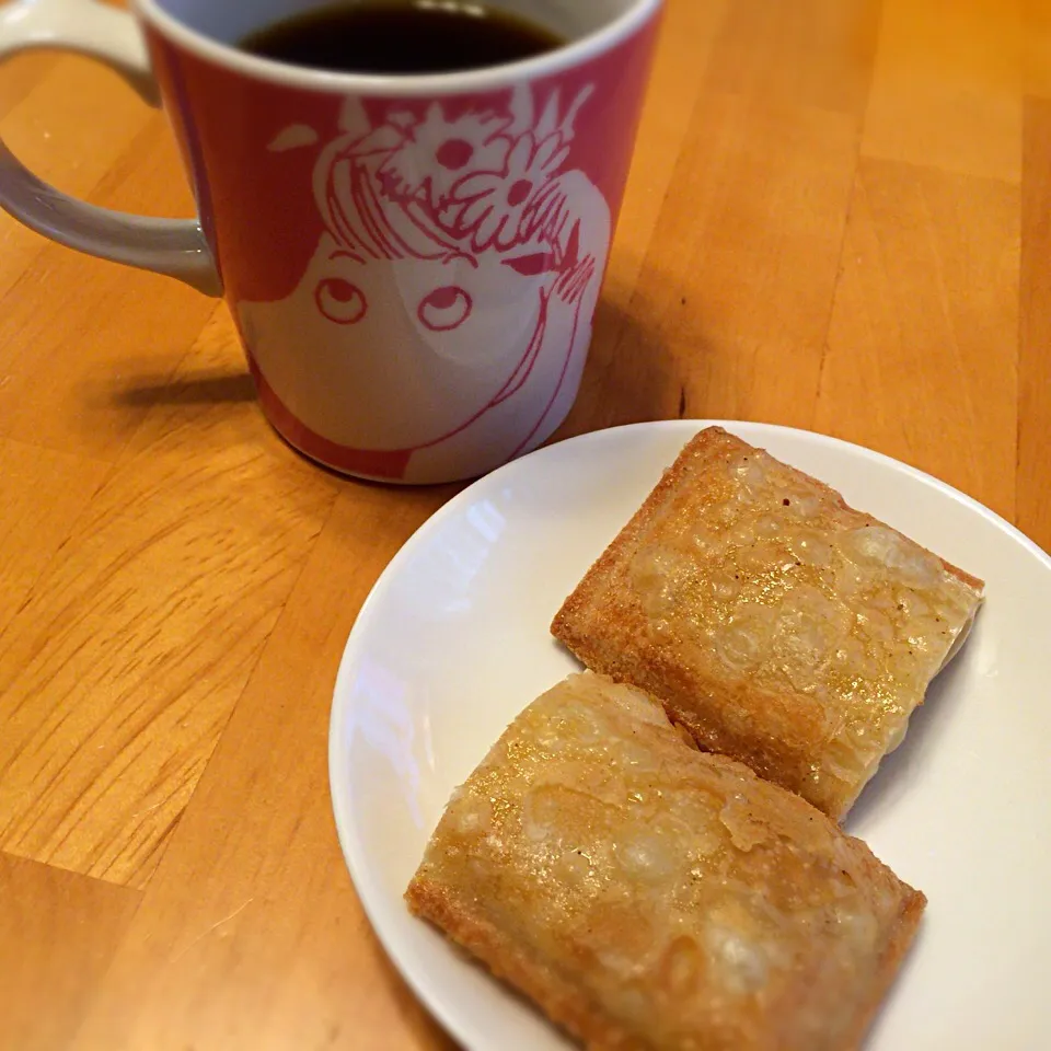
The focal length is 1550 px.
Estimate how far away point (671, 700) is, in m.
0.260
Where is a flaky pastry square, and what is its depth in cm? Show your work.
Pixel: (772, 618)
Endpoints: (614, 542), (923, 693)
Span in pixels = sqrt((923 - 614)^2 + (693 - 542)^2) = 344 px
True span: about 5.8 cm
Depth = focal length * true span / span in pixels = 1550 * 5.8 / 344 = 26.1 cm
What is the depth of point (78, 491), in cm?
29.6
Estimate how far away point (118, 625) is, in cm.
27.7
